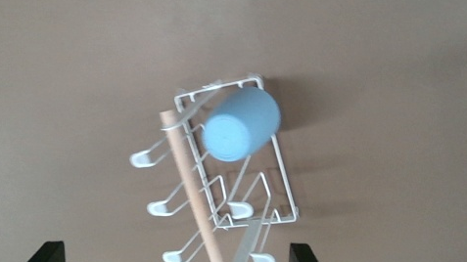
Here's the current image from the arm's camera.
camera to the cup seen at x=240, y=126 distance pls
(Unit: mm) 392
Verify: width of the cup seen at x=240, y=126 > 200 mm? no
